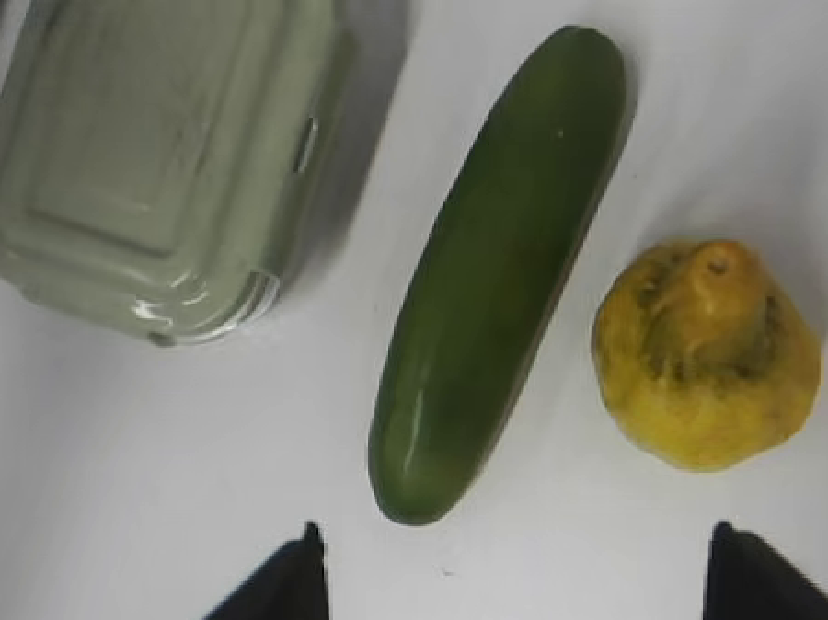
Prompt: How big is the gap between the gripper tips and the cucumber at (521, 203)?
Response: 0.188 meters

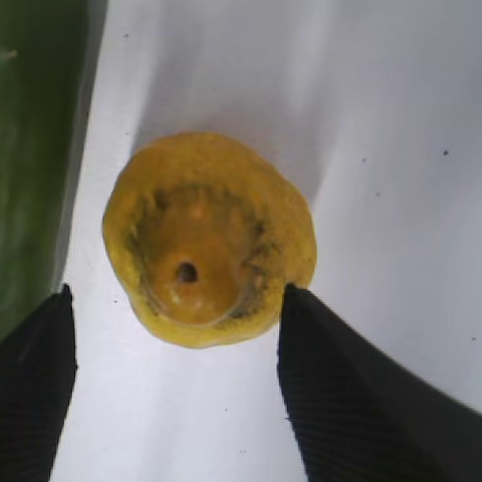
Prompt: How big is the gap between the gripper tips and the dark green cucumber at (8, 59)?
Response: 0.088 meters

